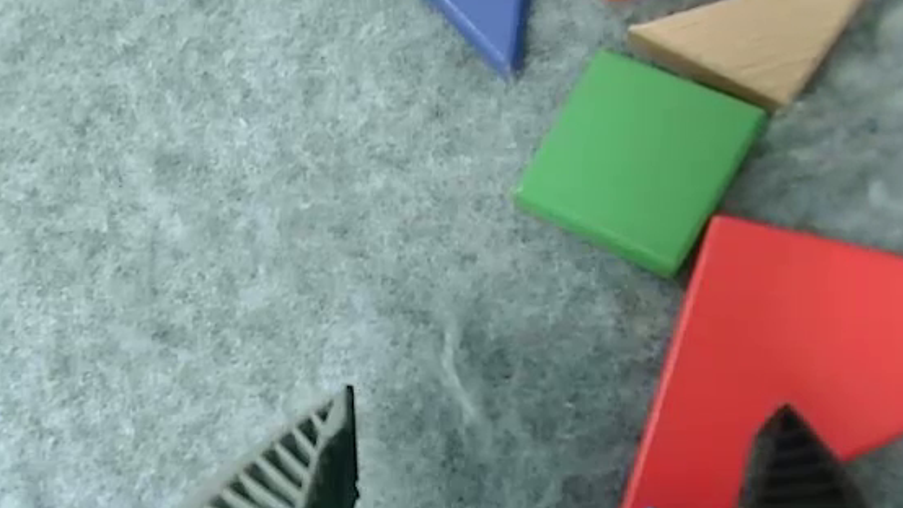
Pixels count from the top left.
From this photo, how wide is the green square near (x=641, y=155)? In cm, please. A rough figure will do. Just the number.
3

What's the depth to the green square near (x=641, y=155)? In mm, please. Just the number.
141

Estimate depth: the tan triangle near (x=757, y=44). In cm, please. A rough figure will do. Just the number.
14

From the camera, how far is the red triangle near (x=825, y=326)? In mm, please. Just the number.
128

